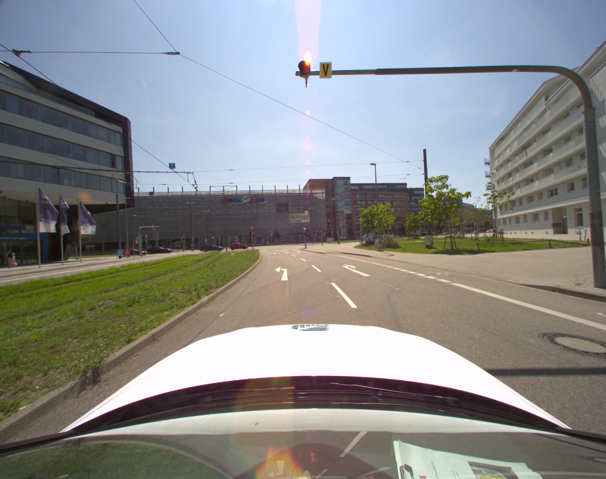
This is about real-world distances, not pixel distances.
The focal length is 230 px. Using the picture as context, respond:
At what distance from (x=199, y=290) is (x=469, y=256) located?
1395 cm

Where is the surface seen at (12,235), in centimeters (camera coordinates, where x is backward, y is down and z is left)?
(-2655, -29, 3454)

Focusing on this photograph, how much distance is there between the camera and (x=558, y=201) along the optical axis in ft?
99.6

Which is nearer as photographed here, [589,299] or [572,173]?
[589,299]

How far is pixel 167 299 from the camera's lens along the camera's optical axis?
5.98m

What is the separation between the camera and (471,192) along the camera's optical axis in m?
17.1

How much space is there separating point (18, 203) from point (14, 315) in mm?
40288

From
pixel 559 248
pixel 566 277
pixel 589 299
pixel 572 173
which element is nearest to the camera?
pixel 589 299

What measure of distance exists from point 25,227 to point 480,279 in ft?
160

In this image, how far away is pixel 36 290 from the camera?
869 cm

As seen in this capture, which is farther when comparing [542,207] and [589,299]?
[542,207]

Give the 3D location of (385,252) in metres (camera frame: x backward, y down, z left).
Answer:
(-20.34, 1.28, -7.03)

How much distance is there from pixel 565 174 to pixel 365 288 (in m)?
37.2

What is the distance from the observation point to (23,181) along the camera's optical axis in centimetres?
2602

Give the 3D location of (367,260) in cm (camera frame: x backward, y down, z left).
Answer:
(-1594, 152, -424)

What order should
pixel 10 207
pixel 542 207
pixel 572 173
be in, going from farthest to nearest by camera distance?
pixel 542 207 > pixel 10 207 > pixel 572 173

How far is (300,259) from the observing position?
1863cm

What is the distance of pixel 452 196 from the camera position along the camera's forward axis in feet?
59.0

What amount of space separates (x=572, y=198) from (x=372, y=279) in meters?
36.0

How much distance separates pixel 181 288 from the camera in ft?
25.4

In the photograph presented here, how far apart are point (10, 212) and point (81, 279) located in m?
32.0

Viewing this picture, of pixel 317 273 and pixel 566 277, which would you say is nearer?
pixel 566 277

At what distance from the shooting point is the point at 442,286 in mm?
6753
